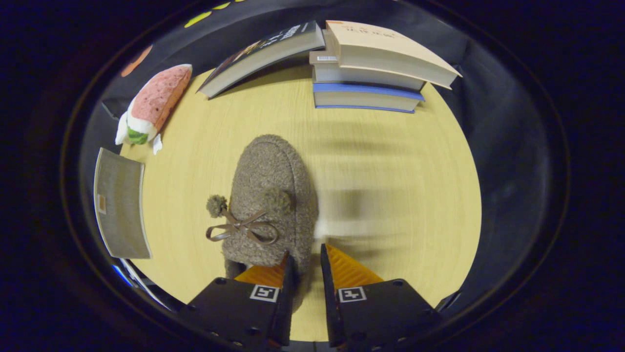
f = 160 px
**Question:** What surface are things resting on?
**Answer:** They are on a light, yellowish wooden tabletop.

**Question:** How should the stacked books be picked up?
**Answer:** One at a time, from the top, gripped firmly.

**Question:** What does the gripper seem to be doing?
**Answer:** It seems to be grasping a fuzzy brown slipper-like shoe by its opening.

**Question:** Would you say the pale wooden desk located at [390, 171] is behind the point at [271, 277], depth-wise, from the camera's view?
**Answer:** yes

